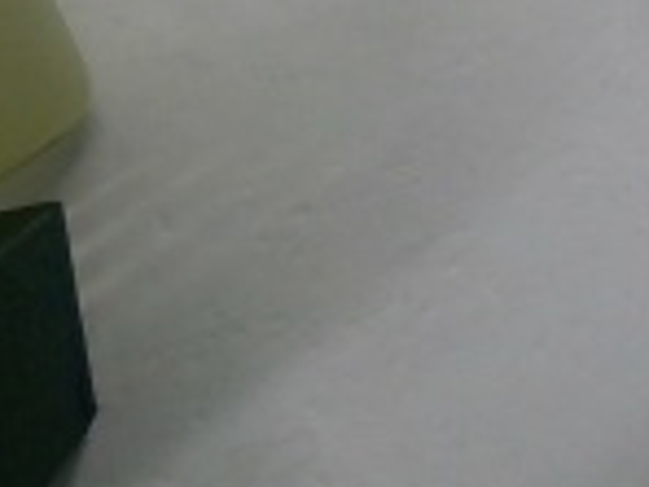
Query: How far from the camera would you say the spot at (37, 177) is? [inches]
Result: 4 inches
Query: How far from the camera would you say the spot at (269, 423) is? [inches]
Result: 4 inches
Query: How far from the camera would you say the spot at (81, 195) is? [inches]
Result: 4 inches
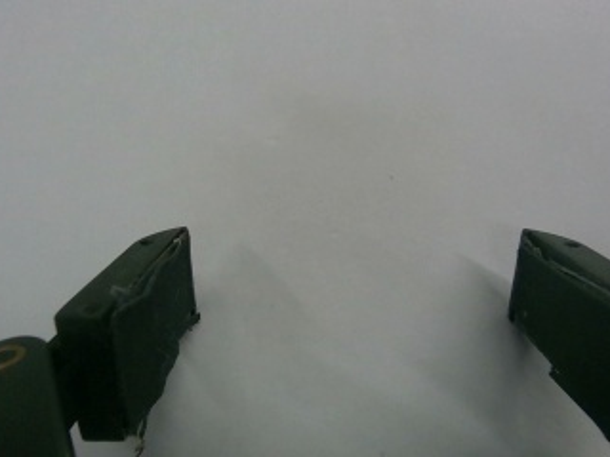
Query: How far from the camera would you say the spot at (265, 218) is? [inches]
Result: 5 inches
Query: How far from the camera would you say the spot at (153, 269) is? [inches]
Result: 3 inches
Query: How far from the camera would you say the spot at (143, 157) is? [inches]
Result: 5 inches
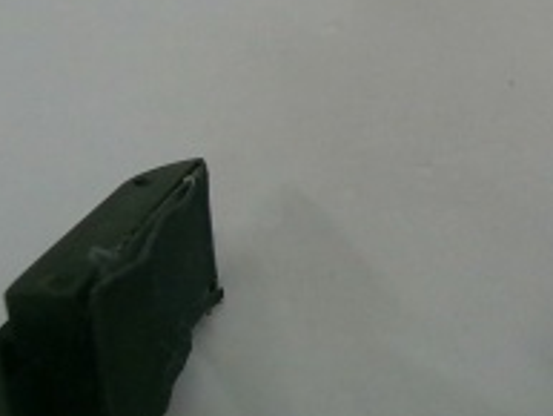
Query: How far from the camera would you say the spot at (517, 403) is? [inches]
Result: 4 inches
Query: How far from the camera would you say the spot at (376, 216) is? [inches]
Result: 4 inches
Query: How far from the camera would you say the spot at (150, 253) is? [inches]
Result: 3 inches
